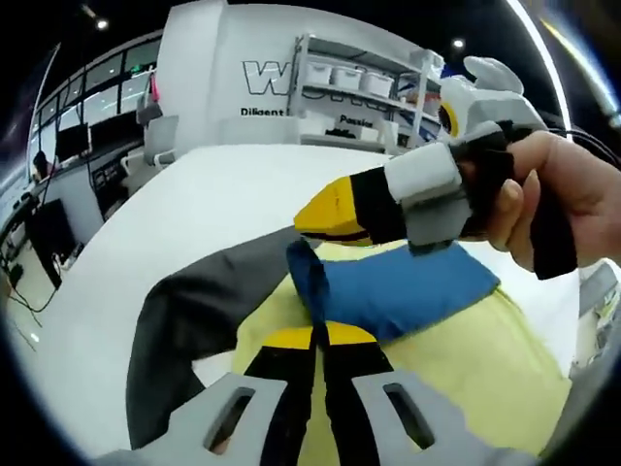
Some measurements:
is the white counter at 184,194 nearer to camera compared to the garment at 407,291 Nope
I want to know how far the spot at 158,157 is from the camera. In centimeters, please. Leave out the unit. 123.0
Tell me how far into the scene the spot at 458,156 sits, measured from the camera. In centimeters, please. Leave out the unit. 7.3
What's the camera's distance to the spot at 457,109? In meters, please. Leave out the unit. 0.090
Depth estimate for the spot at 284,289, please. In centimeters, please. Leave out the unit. 18.1
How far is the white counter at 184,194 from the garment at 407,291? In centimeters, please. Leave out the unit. 40.9
